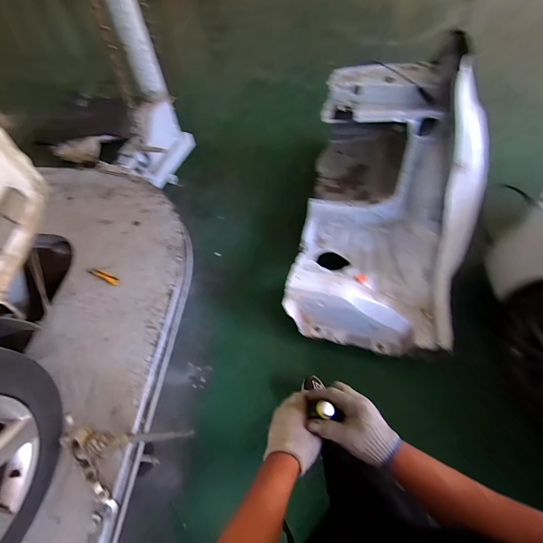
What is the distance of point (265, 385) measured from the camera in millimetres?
1480

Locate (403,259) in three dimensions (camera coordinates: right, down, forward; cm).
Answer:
(68.1, -6.1, 147.7)

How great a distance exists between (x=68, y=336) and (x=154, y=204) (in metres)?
0.703

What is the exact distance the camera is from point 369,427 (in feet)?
1.506

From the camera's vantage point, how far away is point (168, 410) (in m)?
1.392

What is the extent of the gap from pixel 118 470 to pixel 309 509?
2.117 feet

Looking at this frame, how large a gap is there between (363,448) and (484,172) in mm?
1356

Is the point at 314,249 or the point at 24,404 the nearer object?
the point at 24,404

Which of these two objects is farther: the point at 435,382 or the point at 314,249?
the point at 314,249

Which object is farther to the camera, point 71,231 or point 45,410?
point 71,231

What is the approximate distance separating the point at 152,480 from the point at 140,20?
85.54 inches

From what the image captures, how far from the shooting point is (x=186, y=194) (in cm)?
210.1

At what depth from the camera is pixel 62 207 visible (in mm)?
1420

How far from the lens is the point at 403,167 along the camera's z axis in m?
1.504

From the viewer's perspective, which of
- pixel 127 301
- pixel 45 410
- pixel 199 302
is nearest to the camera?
pixel 45 410

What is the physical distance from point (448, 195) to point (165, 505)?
1884 millimetres

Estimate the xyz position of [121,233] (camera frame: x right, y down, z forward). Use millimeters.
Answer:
(-709, -180, 1346)

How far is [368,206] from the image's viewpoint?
1.602 metres

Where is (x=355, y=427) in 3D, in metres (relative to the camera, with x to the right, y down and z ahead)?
(0.136, 0.253, 0.462)

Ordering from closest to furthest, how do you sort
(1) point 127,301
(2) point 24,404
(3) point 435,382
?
(2) point 24,404
(1) point 127,301
(3) point 435,382

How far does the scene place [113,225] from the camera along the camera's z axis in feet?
4.511

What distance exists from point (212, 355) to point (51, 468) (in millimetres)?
802

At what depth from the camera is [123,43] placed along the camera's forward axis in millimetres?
1453
